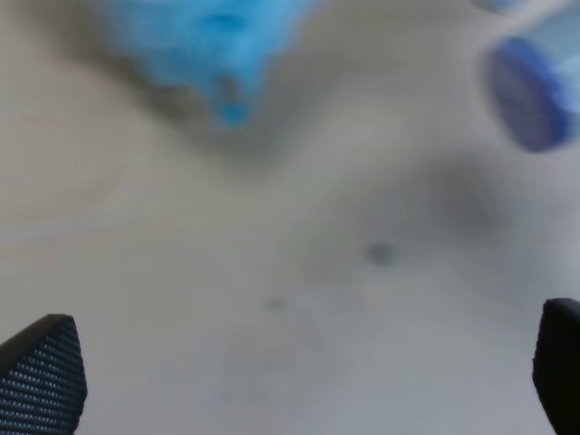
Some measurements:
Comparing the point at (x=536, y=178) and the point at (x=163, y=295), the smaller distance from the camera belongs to the point at (x=163, y=295).
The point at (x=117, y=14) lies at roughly 317 millimeters from the camera.
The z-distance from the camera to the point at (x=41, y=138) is 346 millimeters.
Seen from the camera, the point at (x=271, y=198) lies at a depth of 397 millimeters.
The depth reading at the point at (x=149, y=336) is 336 millimeters.
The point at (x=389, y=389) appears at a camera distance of 391 millimeters.
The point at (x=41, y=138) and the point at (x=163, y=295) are 124 millimeters apart.
